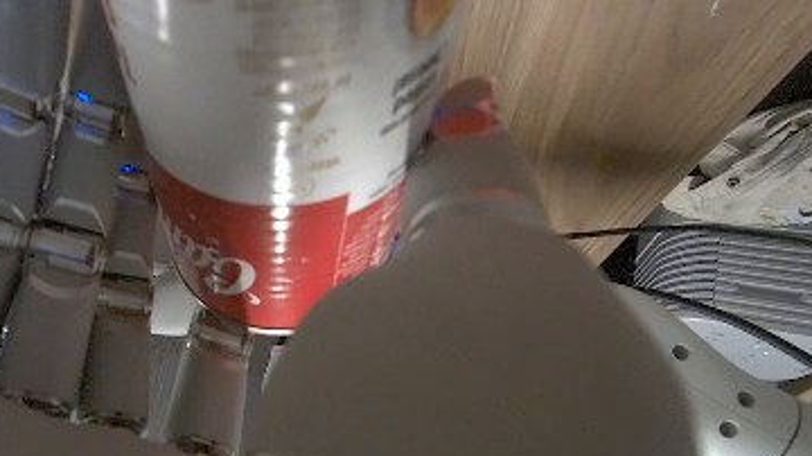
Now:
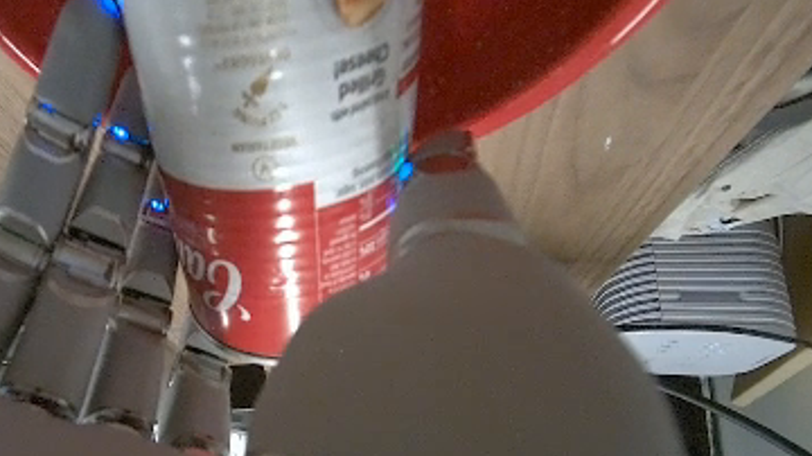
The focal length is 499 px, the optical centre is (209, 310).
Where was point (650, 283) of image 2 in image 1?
[710, 263]
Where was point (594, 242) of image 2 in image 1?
[674, 133]
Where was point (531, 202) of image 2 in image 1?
[624, 75]
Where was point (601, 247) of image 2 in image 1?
[679, 140]
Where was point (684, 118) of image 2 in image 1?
out of view
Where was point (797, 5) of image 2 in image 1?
out of view
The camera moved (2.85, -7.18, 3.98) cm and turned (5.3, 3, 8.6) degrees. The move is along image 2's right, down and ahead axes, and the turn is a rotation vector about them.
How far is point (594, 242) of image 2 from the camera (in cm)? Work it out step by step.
Match in image 1: (674, 133)
Lens distortion: small, but non-square pixels can throw off triangulation
Depth ≈ 27.6 cm
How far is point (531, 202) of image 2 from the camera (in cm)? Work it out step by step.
Match in image 1: (624, 75)
Lens distortion: small, but non-square pixels can throw off triangulation
Depth ≈ 25.5 cm
